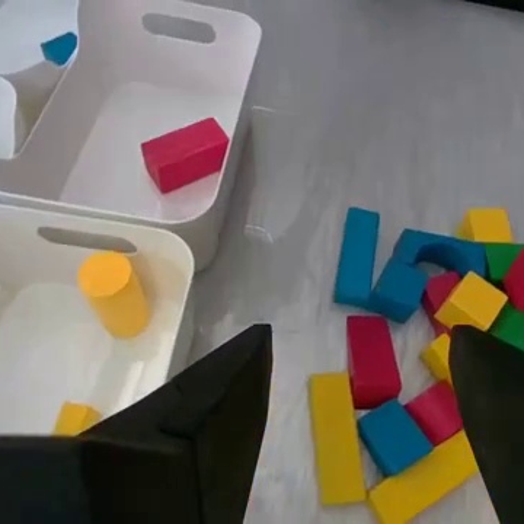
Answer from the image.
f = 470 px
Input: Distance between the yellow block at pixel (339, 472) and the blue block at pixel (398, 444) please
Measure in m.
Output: 0.038 m
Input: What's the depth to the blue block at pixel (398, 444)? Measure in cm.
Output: 27.7 cm
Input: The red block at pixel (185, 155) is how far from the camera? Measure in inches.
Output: 13.6 in
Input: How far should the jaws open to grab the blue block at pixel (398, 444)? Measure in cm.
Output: 3.2 cm
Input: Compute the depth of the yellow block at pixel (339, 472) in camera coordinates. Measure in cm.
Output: 27.4 cm
